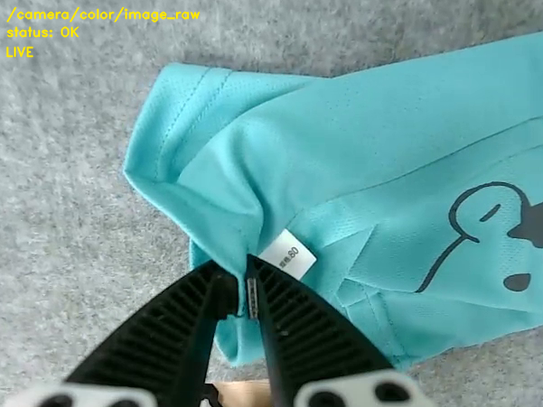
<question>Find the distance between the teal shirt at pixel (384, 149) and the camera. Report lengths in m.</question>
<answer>0.146</answer>
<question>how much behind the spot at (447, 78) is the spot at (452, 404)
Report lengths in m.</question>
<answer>0.100</answer>
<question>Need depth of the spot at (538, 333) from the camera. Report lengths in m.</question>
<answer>0.214</answer>
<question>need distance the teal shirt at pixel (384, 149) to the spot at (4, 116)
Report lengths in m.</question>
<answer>0.139</answer>
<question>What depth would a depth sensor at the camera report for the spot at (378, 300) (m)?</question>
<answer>0.177</answer>
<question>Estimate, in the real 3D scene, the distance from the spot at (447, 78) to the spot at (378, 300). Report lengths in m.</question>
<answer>0.092</answer>
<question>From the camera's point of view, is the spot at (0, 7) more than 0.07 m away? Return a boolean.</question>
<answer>true</answer>
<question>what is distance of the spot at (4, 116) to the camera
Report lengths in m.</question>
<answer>0.149</answer>
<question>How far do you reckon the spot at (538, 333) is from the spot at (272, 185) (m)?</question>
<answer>0.166</answer>
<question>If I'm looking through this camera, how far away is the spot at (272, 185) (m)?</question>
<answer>0.147</answer>
